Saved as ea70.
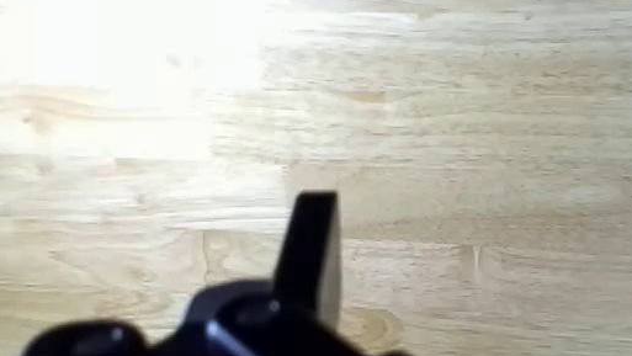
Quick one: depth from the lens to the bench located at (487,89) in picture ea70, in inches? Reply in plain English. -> 21.6 inches from the camera.
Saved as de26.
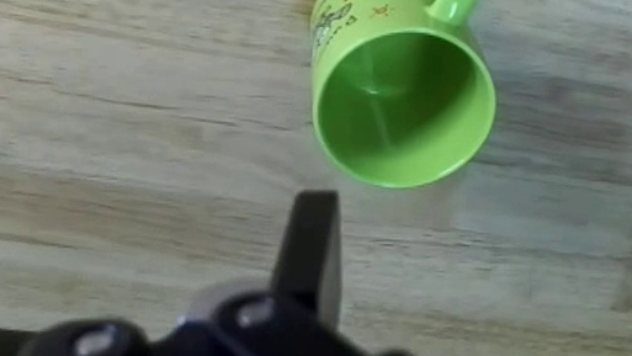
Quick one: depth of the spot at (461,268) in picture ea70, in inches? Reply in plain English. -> It's roughly 23.4 inches from the lens.
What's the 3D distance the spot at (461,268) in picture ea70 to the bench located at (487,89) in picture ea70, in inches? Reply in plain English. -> They're about 4.9 inches apart.
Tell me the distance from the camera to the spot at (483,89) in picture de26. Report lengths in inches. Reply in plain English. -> Roughly 16.6 inches from the viewpoint.
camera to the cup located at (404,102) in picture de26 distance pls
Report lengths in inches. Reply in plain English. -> Roughly 19.7 inches from the viewpoint.
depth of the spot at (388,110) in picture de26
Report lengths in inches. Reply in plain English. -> It's roughly 19.6 inches from the lens.
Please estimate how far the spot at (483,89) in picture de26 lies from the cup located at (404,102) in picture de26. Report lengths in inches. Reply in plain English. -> approx 3.3 inches
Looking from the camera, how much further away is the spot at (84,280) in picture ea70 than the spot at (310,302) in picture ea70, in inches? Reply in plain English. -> The spot at (84,280) in picture ea70 is 22.8 inches farther back.
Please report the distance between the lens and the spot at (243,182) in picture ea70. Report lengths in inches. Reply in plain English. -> 24.8 inches.
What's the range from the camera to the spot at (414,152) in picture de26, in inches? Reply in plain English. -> 18.1 inches or so.
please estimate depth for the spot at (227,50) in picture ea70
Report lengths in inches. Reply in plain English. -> I'd say 23.7 inches.
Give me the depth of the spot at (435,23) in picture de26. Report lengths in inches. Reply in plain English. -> 15.7 inches from the camera.
